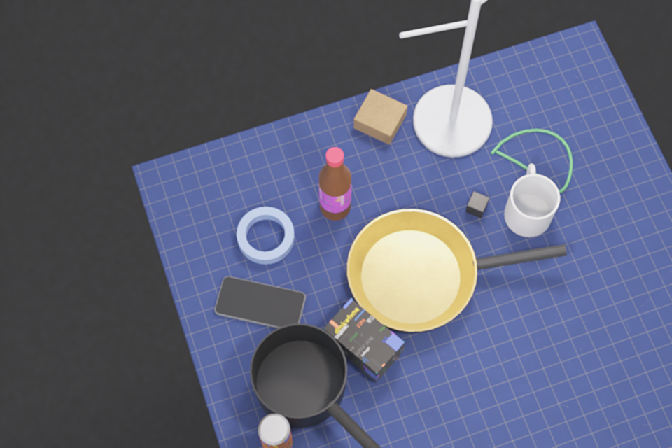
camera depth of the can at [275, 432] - 1.94 m.
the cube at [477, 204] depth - 2.20 m.
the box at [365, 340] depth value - 2.06 m.
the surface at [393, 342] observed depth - 2.06 m.
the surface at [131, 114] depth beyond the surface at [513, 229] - 1.15 m.
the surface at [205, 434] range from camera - 3.00 m.
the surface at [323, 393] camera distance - 2.09 m.
